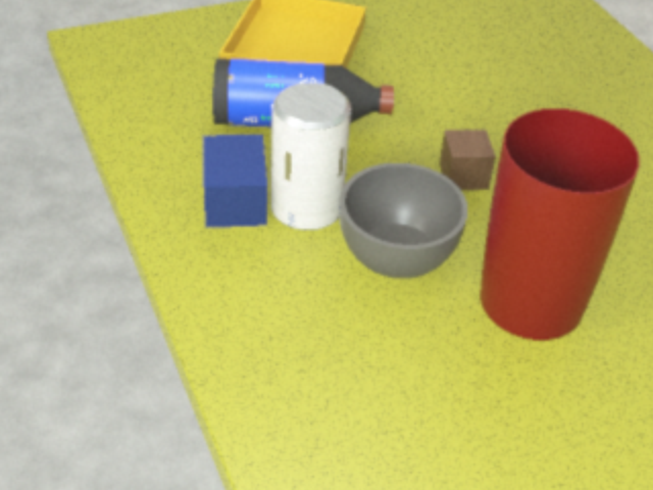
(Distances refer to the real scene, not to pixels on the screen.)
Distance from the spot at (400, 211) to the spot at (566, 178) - 16 cm
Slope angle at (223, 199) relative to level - 90°
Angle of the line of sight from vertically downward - 46°
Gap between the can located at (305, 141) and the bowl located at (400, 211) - 1 cm
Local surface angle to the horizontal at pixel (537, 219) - 89°
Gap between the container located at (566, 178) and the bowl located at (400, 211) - 2 cm
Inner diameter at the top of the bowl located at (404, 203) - 10 cm
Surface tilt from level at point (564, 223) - 89°
